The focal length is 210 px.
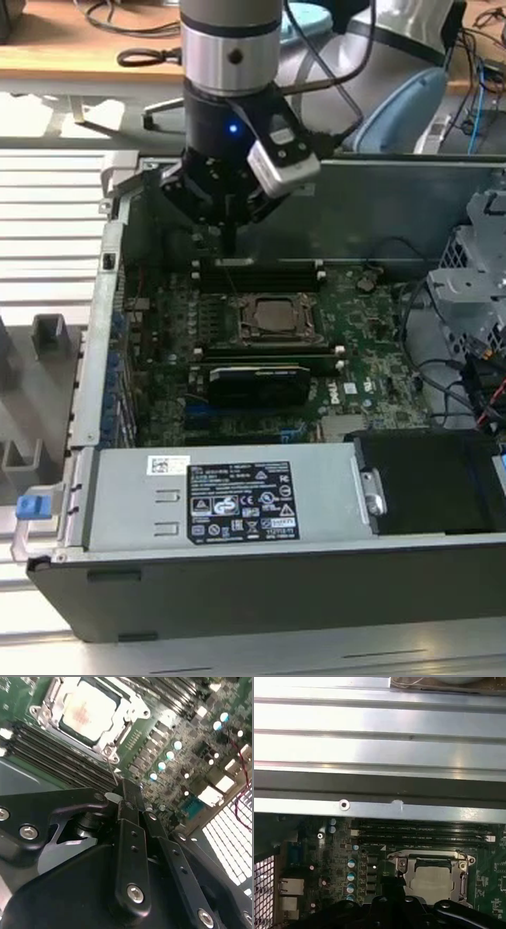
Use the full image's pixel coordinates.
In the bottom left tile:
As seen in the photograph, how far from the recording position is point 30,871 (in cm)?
6.7

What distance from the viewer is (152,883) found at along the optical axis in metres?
0.080

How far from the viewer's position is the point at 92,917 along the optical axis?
5.8 cm

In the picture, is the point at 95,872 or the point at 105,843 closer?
the point at 95,872

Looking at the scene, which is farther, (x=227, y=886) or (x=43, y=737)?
(x=43, y=737)

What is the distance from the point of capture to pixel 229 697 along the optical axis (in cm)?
20.5

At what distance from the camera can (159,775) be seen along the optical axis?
243mm

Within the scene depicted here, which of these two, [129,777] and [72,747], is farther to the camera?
[129,777]

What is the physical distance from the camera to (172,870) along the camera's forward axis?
3.22 inches

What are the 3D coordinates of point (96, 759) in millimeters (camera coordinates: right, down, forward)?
(-32, -48, 228)

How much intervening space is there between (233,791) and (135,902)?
0.651ft

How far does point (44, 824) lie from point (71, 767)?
0.166 meters

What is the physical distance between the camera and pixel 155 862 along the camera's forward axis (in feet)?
0.306

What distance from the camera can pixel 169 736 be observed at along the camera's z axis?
221 mm

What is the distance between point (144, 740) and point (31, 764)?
0.127m

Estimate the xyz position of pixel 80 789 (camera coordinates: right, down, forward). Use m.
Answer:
(-0.024, -0.007, 0.107)

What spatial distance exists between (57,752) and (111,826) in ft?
0.475
